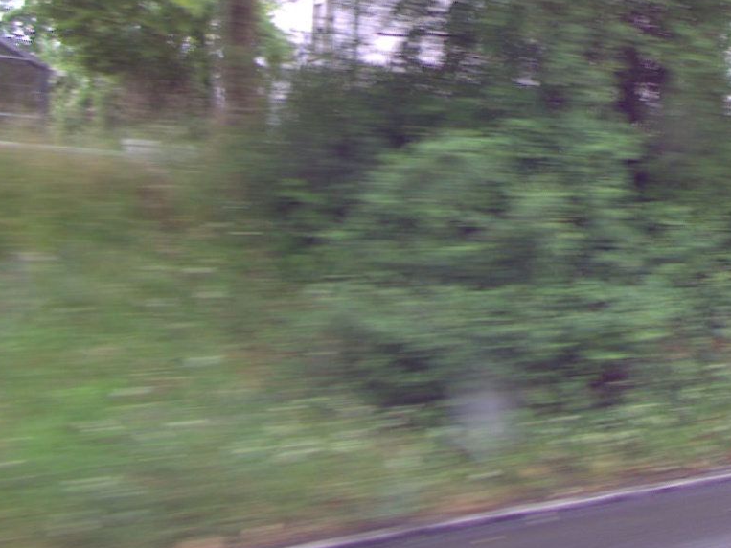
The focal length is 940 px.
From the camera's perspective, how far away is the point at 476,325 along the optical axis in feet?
19.7

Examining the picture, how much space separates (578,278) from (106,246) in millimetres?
3766

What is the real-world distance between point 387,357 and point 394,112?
2.77 metres

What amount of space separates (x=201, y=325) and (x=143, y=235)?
1.48 m

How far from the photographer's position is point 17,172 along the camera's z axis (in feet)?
28.3

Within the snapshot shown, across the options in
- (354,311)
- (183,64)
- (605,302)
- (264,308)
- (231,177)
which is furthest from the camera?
(183,64)

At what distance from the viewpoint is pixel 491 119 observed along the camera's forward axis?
7.49 meters

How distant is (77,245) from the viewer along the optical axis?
7.82 m

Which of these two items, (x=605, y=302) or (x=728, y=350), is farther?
(x=728, y=350)

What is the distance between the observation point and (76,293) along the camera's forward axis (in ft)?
23.3

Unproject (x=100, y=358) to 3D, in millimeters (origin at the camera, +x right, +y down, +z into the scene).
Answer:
(-1590, 485, 6113)

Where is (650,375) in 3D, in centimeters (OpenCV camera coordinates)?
(206, 71, 669)

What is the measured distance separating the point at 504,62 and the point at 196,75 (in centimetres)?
1836

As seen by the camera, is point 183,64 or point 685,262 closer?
point 685,262

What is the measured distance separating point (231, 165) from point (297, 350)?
2.70 meters

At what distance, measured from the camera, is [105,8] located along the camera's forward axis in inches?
1005

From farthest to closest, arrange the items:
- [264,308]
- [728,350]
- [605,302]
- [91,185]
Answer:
[91,185], [264,308], [728,350], [605,302]

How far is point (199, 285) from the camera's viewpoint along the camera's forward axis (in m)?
7.71

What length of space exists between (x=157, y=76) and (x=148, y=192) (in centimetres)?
1558

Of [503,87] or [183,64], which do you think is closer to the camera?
[503,87]

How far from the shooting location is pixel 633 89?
9.21 m

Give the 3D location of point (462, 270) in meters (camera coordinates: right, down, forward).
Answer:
(0.68, -0.02, 6.57)

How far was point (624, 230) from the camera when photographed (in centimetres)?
721
